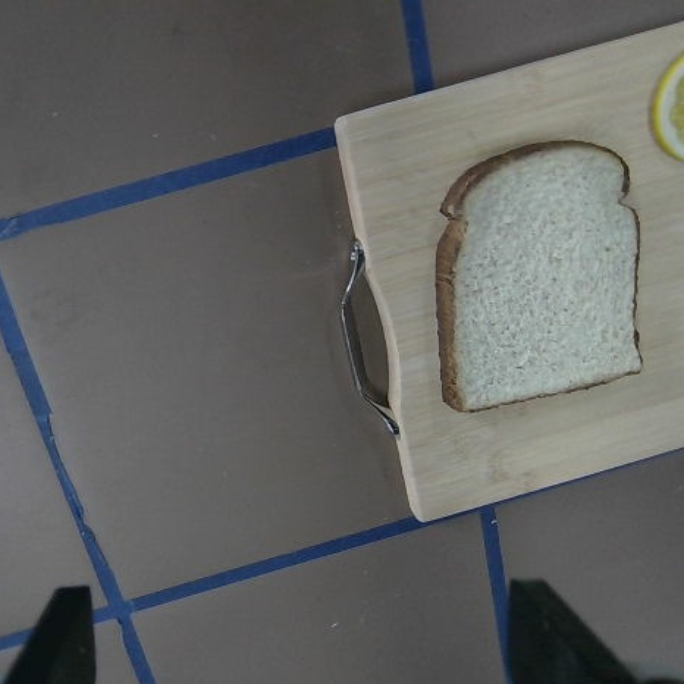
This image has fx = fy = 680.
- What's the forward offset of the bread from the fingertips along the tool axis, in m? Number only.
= 0.197
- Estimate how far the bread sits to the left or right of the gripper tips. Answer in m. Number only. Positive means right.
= 0.137
